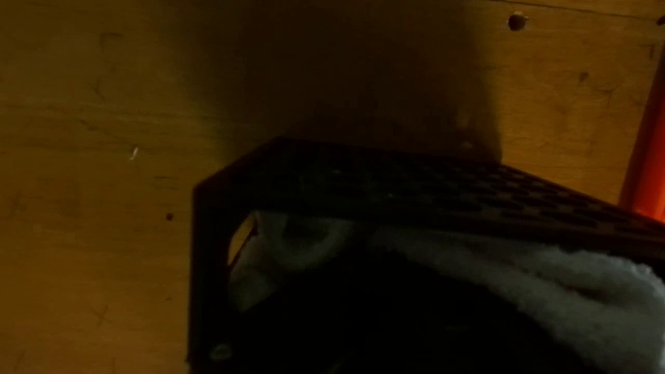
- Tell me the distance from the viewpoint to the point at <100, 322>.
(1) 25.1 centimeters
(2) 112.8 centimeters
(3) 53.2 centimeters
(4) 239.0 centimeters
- (1) 25.1 centimeters
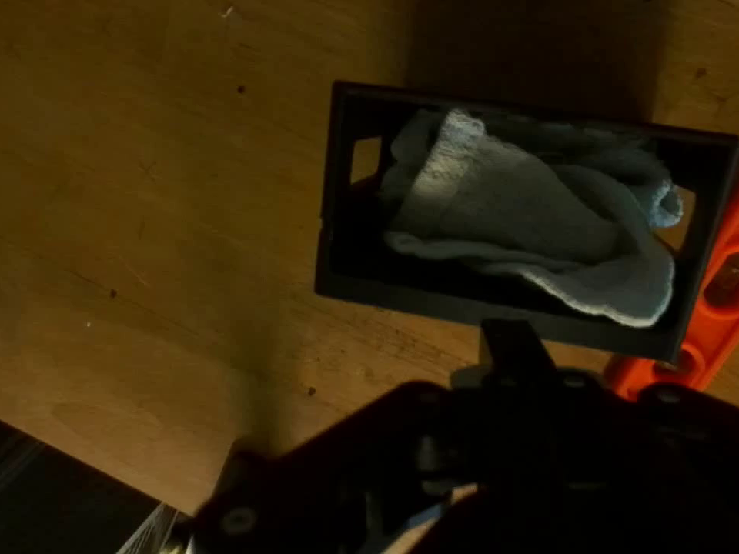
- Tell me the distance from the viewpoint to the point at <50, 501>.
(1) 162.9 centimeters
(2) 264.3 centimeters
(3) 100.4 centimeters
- (3) 100.4 centimeters
